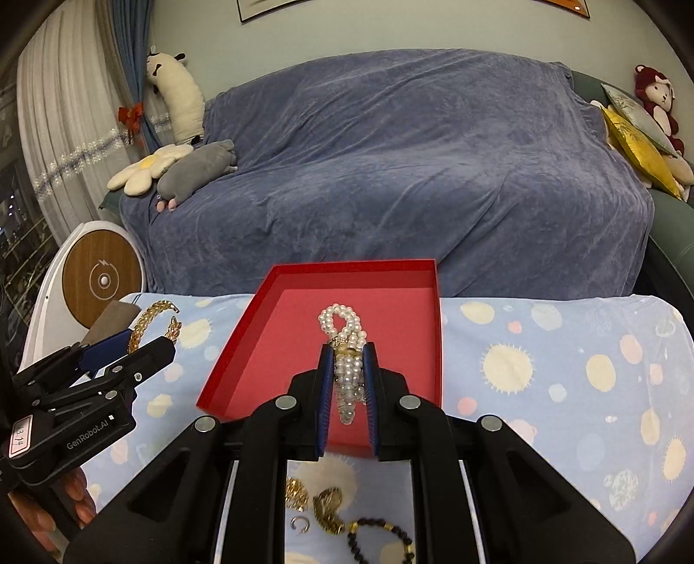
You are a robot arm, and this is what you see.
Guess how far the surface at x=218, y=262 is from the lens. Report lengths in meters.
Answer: about 0.934 m
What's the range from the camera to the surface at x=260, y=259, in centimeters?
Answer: about 89.1 cm
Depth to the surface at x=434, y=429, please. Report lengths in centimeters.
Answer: about 6.0 cm
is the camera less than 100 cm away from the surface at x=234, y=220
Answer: yes
